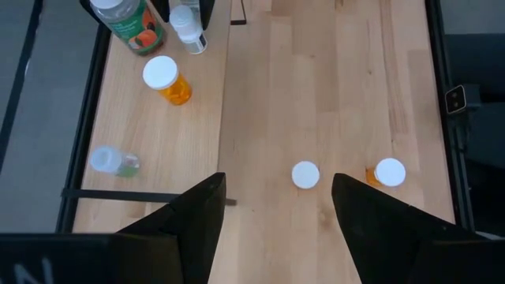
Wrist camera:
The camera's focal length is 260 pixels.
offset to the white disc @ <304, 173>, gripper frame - right 70 mm; down 132 mm; forward 281 mm
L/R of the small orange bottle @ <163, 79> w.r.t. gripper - left
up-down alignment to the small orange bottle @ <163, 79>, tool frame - up 23 mm
